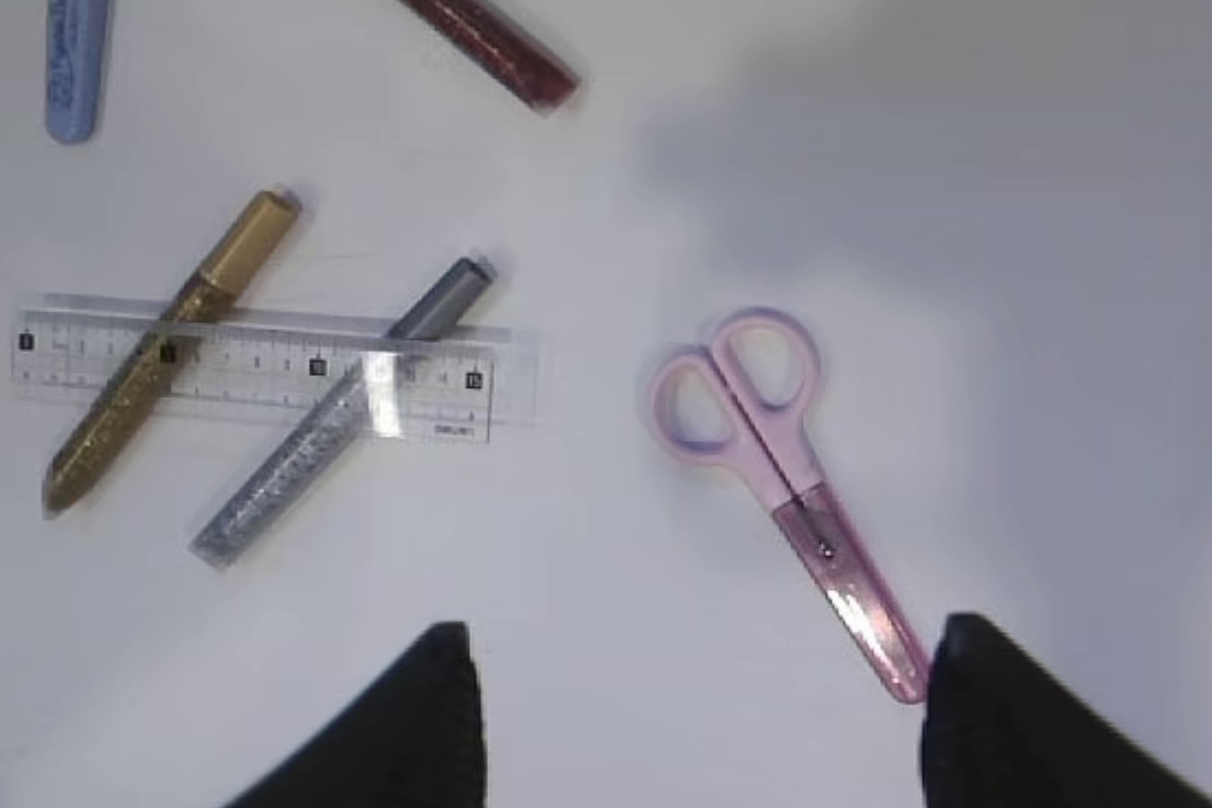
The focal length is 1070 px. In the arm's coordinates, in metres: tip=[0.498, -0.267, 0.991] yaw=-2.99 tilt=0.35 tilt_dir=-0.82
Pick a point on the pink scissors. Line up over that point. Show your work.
Pink scissors: pixel (780, 464)
Spot straight below the gripper: (821, 416)
Gap right in the picture ≈ -0.012 m
Gap up in the picture ≈ -0.013 m
Picture right, in the arm's axes = (cos(yaw), sin(yaw)) = (cos(-2.99), sin(-2.99)) = (-0.989, -0.151)
Picture up, in the arm's axes = (-sin(yaw), cos(yaw)) = (0.151, -0.989)
Move = gap right × picture right + gap up × picture up = -0.012 × (-0.989, -0.151) + (-0.013) × (0.151, -0.989) = (0.010, 0.015) m
Goal = tip + move = (0.498, -0.267) + (0.010, 0.015) = (0.508, -0.252) m
Length of the move = √(0.010² + 0.015²) = 0.018 m
Lined up before moving (within 0.02 m)? 0.018 < 0.02, so yes
